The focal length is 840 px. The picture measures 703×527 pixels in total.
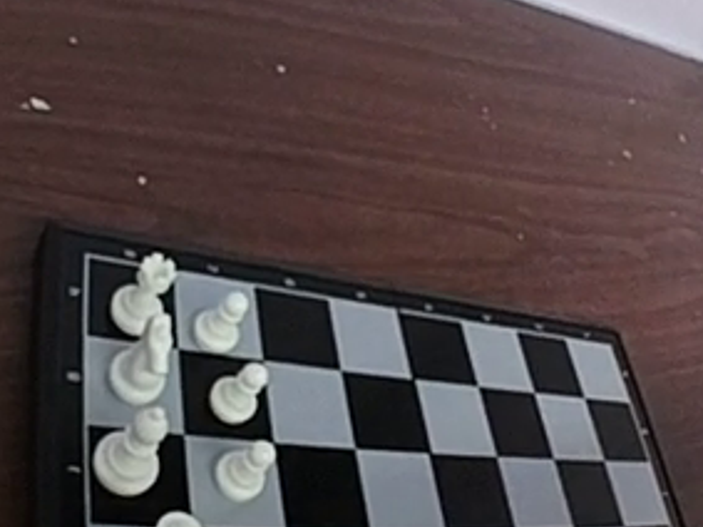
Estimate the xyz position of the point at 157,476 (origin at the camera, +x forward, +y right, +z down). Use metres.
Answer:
(0.243, -0.059, 0.064)

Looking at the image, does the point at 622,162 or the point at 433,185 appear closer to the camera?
the point at 433,185

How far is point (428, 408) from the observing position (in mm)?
316

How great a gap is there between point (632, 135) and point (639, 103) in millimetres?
65

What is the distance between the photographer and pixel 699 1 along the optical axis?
2.548 ft

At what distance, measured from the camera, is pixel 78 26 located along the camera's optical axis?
36.7 centimetres

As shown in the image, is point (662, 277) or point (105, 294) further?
point (662, 277)

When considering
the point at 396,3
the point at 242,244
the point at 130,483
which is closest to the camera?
the point at 130,483

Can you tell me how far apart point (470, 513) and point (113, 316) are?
14.6 cm

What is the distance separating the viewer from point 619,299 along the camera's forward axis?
46.1 cm

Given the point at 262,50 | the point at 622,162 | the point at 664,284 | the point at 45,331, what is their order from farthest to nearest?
the point at 622,162, the point at 664,284, the point at 262,50, the point at 45,331

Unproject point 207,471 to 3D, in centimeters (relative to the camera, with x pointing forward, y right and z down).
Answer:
(25.3, -4.5, 6.5)

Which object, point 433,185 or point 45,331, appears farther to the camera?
point 433,185

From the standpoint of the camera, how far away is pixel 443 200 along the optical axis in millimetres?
429

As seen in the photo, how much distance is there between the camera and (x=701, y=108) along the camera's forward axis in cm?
73.0

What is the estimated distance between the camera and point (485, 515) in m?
0.298

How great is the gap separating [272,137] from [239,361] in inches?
5.49

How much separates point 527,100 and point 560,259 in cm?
14.1

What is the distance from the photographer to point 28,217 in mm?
293

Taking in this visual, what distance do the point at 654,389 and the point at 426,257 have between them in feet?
0.494

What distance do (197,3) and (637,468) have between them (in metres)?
0.319

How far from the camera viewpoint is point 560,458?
1.099 ft

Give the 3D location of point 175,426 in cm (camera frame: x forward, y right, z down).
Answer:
(25.7, -5.6, 5.1)
